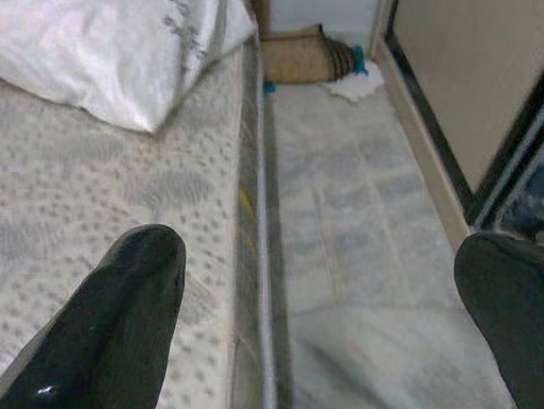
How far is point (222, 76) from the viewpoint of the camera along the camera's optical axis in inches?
28.20

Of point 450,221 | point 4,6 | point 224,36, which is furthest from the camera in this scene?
point 450,221

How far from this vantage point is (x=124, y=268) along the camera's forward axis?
8.1cm

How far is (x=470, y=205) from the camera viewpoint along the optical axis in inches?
36.16

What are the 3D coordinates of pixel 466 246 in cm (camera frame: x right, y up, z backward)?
(4.6, -1.0, -9.9)

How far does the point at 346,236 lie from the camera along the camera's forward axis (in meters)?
1.004

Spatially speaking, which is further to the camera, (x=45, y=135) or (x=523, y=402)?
(x=45, y=135)

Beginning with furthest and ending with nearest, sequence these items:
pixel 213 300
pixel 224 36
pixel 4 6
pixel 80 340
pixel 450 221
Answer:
pixel 450 221 → pixel 224 36 → pixel 4 6 → pixel 213 300 → pixel 80 340

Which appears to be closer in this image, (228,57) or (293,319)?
(228,57)

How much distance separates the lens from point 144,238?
0.309 ft

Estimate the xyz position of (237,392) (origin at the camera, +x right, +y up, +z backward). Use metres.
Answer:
(-0.029, -0.161, -0.367)

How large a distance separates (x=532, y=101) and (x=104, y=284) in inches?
32.24

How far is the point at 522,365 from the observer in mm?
77

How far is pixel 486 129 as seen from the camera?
0.861m

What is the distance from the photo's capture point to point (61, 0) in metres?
0.586

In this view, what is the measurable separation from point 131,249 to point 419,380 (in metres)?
0.827

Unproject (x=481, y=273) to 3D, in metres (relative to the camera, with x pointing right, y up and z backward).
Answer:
(0.046, -0.015, -0.092)

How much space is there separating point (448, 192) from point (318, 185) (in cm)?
31.7

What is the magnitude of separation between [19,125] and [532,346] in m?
0.681

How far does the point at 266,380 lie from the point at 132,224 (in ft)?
0.726

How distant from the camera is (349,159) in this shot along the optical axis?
117.8 centimetres

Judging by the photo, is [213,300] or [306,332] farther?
[306,332]

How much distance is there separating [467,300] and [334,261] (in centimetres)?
87.2
